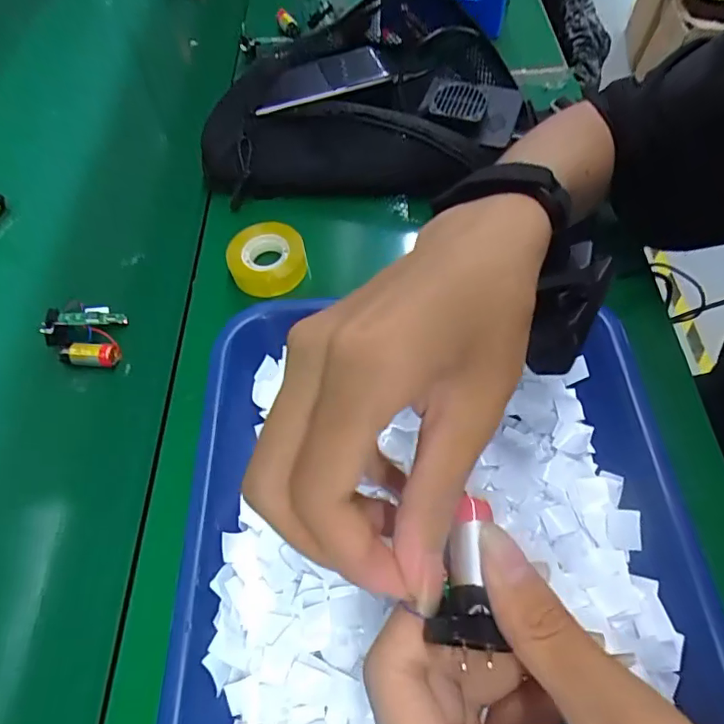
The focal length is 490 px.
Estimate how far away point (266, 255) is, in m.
0.357
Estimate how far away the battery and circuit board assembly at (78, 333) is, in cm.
34.3
